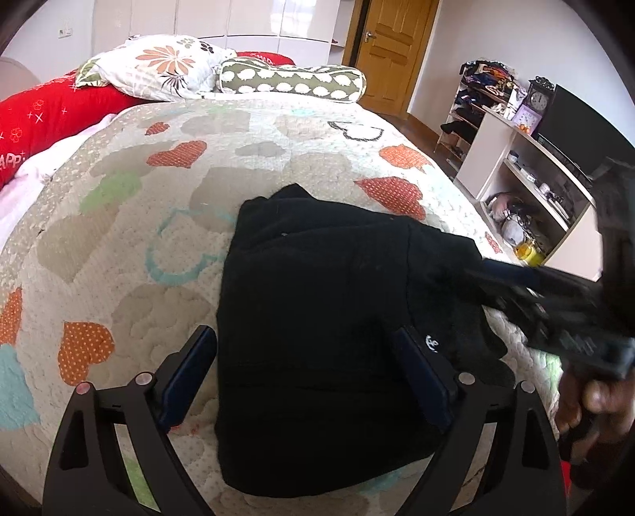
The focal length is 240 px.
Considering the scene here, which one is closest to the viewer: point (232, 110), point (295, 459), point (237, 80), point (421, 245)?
point (295, 459)

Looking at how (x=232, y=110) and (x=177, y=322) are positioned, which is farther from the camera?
(x=232, y=110)

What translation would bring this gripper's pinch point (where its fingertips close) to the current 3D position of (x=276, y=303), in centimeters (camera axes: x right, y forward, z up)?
(-1.6, 0.3, 1.1)

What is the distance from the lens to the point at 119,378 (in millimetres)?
111

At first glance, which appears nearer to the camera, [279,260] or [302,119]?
[279,260]

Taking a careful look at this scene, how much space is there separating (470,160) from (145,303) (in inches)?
71.26

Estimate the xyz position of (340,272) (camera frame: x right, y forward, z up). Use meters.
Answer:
(0.021, 0.148, -0.008)

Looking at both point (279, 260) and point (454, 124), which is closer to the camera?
point (279, 260)

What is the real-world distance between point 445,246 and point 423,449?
0.497 ft

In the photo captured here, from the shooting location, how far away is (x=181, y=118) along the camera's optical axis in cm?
36.4

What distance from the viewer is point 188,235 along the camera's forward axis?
19.8cm

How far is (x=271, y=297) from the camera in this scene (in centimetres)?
13.6

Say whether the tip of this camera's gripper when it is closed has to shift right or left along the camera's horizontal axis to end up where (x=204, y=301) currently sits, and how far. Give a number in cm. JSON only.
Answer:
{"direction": "left", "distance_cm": 7.1}

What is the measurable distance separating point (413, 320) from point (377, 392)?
4.9 cm

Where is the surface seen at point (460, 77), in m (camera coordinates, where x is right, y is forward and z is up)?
(1.554, 1.562, 1.828)

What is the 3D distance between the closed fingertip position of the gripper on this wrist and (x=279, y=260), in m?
0.04

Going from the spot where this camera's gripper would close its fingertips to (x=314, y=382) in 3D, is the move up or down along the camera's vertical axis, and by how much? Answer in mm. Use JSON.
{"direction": "down", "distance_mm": 24}

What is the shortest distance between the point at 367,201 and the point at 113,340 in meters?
0.28

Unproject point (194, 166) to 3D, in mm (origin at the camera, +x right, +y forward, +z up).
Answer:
(-142, 275, 120)

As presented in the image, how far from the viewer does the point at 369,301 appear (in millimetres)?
138

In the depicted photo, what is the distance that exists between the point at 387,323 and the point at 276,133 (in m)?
0.35

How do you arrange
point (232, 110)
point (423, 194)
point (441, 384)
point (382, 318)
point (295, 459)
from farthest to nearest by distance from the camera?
point (232, 110), point (423, 194), point (382, 318), point (295, 459), point (441, 384)

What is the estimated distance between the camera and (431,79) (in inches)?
77.46

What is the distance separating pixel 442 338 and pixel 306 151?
0.29 meters

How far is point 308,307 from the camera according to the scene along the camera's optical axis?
0.13 meters

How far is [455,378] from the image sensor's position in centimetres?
6.7

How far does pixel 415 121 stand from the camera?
2.41 meters
